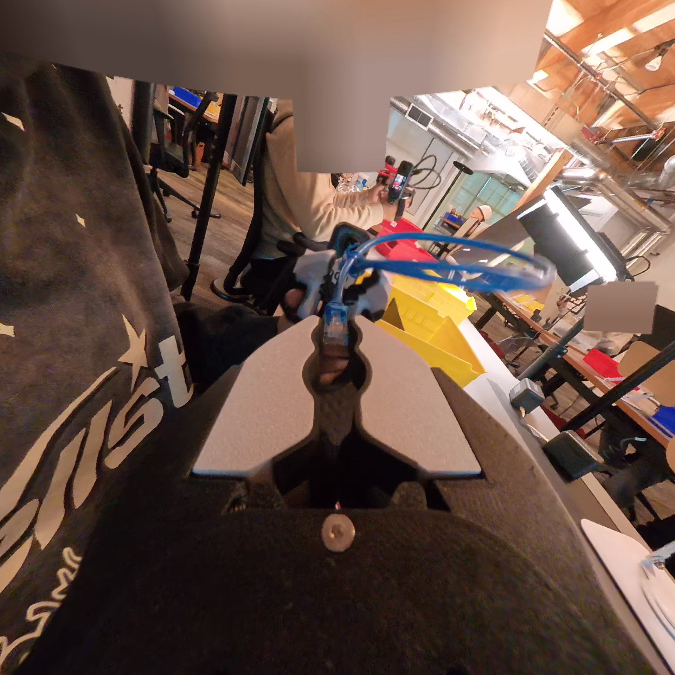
How far away from the viewer does the surface at <19, 223> sit? (Unit: inches) Leave out the unit.
5.7
How far away from the viewer does the surface at <334, 246> sit? (Unit: inches) Leave out the unit.
12.3
How far away from the viewer does the surface at <19, 366> sit? (Unit: inches) Leave out the unit.
5.5
